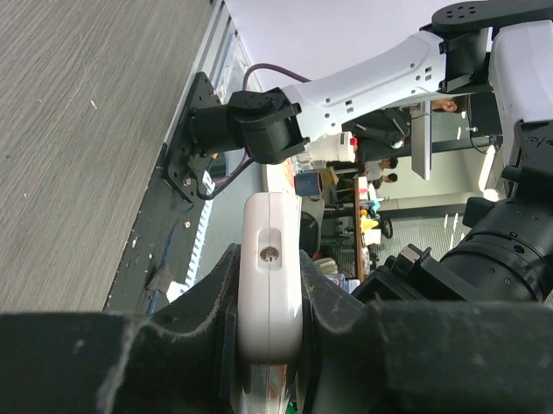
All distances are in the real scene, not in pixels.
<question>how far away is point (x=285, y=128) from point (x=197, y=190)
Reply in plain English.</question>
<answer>Point (x=197, y=190) and point (x=285, y=128) sit about 14.9 centimetres from each other.</answer>
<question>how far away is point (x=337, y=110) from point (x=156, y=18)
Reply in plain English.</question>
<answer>Point (x=156, y=18) and point (x=337, y=110) sit about 25.3 centimetres from each other.</answer>
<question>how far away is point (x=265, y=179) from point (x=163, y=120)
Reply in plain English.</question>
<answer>Point (x=163, y=120) and point (x=265, y=179) sit about 35.2 centimetres from each other.</answer>
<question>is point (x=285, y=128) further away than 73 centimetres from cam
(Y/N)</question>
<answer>N.</answer>
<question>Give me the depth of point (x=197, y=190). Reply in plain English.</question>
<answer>The range from the camera to point (x=197, y=190) is 46.6 centimetres.</answer>
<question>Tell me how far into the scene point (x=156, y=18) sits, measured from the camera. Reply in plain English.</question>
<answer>Point (x=156, y=18) lies at roughly 42.4 centimetres from the camera.</answer>
